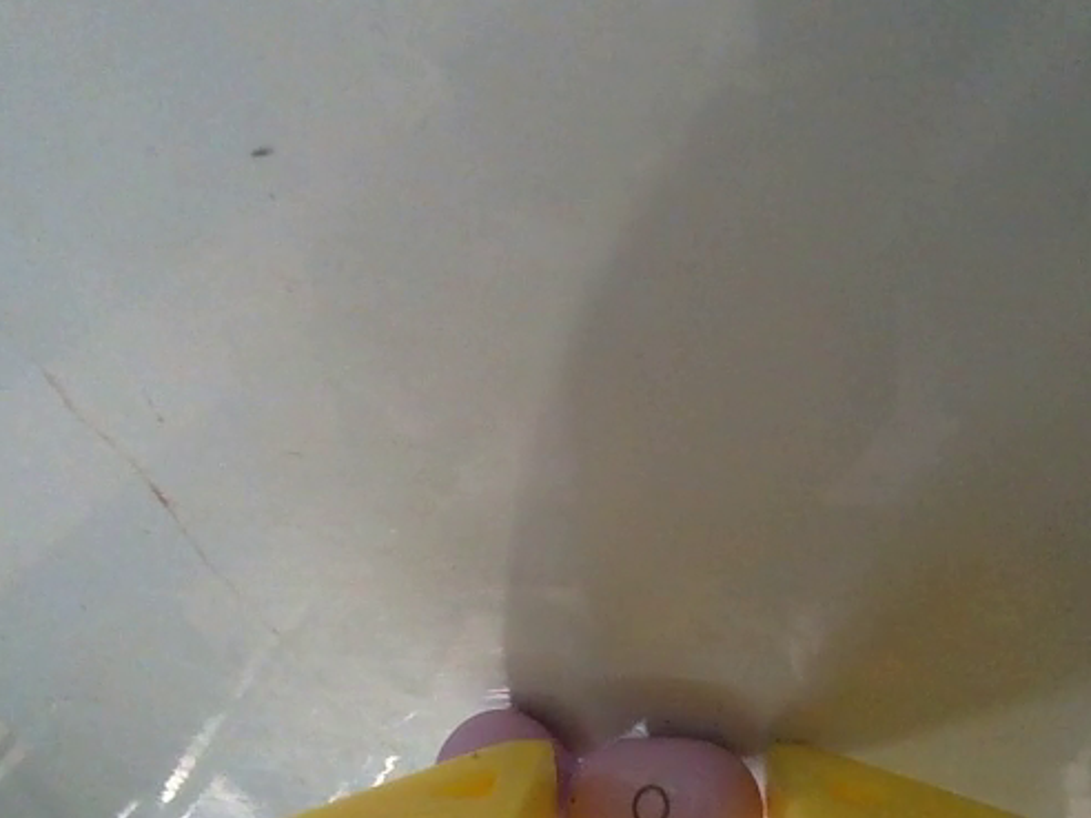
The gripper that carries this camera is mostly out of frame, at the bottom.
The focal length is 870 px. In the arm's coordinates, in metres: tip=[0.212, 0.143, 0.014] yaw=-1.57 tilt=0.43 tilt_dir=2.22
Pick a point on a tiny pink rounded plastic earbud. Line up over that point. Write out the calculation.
Tiny pink rounded plastic earbud: pixel (664, 810)
Spot straight below the gripper: (660, 783)
Gap right in the picture: about 0.002 m
Gap up in the picture: about 0.005 m (measured in the arm's xy plane; from this camera angle, the point appears below the landing spot)
Picture right, in the arm's axes = (cos(yaw), sin(yaw)) = (cos(-1.57), sin(-1.57)) = (0.001, -1.000)
Picture up, in the arm's axes = (-sin(yaw), cos(yaw)) = (1.000, 0.001)
Move = gap right * picture right + gap up * picture up = 0.002 * (0.001, -1.000) + 0.005 * (1.000, 0.001) = (0.005, -0.002) m
New position = tip + move = (0.212, 0.143) + (0.005, -0.002) = (0.217, 0.141) m
Length of the move = sqrt(0.005^2 + (-0.002)^2) = 0.005 m
Lined up already (within 0.02 m)? 0.005 < 0.02, so yes
